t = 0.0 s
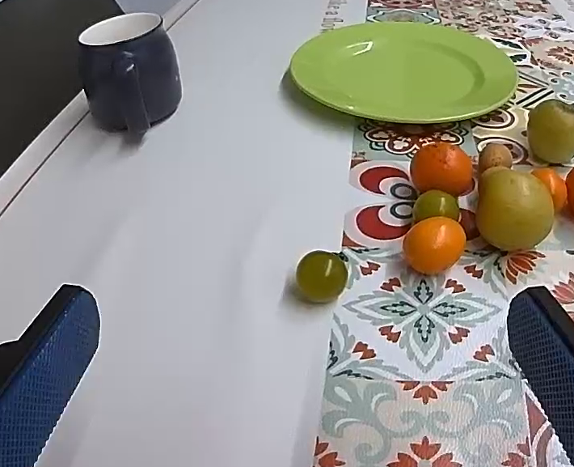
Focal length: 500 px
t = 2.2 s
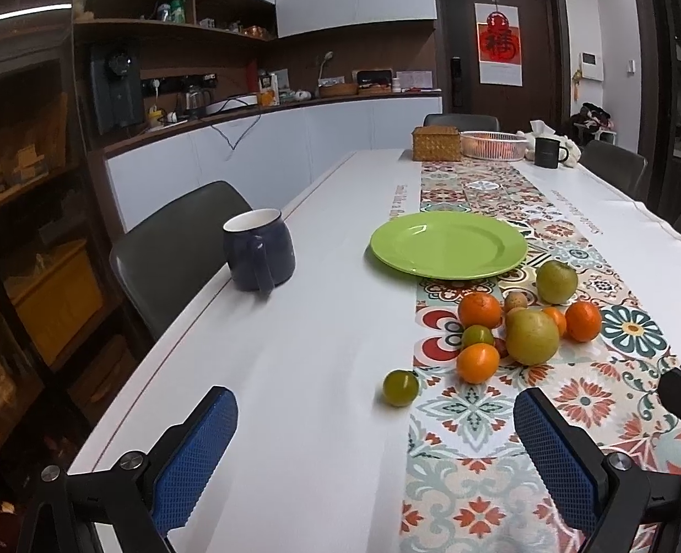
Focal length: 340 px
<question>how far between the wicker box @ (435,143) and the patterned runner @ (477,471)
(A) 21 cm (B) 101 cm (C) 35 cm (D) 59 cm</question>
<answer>(B)</answer>
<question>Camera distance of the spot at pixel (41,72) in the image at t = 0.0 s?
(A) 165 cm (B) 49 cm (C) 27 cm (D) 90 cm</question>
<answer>(B)</answer>
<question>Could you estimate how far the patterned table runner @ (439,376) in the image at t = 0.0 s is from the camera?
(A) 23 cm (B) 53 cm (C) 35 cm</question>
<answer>(A)</answer>
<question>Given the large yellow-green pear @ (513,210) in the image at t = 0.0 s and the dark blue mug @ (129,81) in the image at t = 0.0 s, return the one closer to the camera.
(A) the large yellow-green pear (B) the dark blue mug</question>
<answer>(A)</answer>
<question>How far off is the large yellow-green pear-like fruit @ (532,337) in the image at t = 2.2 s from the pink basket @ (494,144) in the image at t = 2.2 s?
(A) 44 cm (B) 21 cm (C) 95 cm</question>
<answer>(C)</answer>
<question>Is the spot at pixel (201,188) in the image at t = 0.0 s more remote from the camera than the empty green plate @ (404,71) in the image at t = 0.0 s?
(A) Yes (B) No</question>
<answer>(B)</answer>
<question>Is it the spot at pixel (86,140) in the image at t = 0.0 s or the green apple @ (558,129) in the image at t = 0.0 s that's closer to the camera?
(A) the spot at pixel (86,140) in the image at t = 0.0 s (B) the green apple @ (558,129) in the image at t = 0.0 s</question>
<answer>(B)</answer>
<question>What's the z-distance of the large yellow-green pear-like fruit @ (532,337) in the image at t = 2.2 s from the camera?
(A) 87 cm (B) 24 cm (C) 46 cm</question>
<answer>(B)</answer>
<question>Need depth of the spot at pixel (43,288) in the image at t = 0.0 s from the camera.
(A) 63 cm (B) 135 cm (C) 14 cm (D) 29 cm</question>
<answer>(D)</answer>
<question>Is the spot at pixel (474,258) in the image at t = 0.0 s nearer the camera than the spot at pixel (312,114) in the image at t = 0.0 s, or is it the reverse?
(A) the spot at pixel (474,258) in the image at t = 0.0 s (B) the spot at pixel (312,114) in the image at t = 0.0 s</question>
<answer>(A)</answer>
